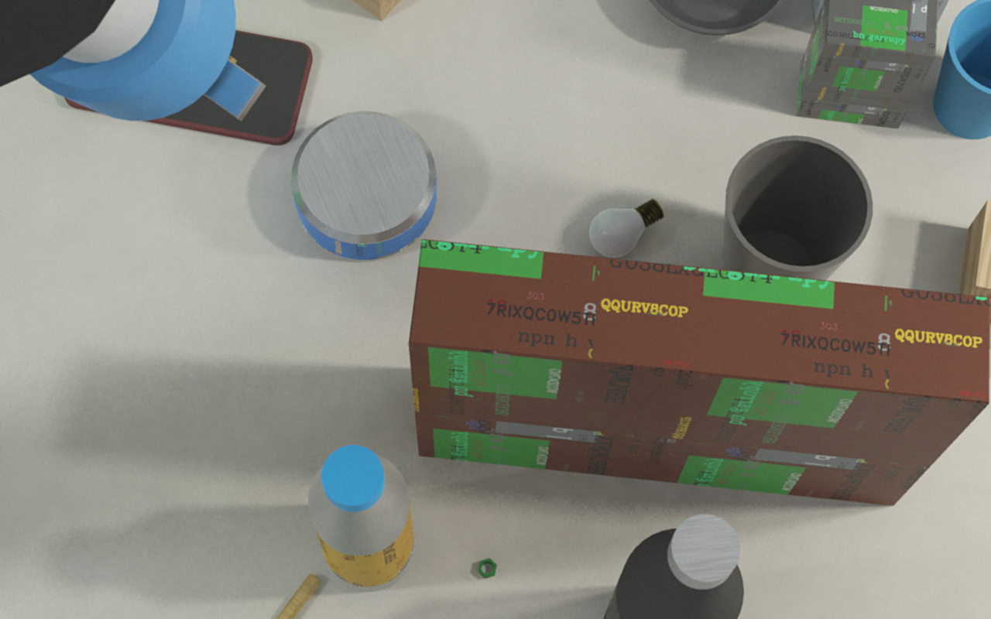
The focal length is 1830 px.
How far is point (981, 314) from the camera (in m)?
0.863
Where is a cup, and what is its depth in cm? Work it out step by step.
Position in the image: (794, 209)
Edges: (725, 199), (872, 213)
Apparent size = √((872 - 725)² + (213 - 199)²) = 148 px
Actual size ≈ 8.0 cm
Depth = focal length × actual size / apparent size = 1830 × 8.0 / 148 = 98.9 cm
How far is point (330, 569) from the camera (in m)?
1.008
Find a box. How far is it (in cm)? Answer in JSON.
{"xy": [690, 372], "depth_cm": 85.2}
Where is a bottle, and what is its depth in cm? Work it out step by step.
Position in the image: (362, 518)
Edges: (317, 533), (408, 502)
Apparent size = √((408 - 317)² + (533 - 502)²) = 96 px
Actual size ≈ 4.8 cm
Depth = focal length × actual size / apparent size = 1830 × 4.8 / 96 = 91.5 cm
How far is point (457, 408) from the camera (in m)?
0.948
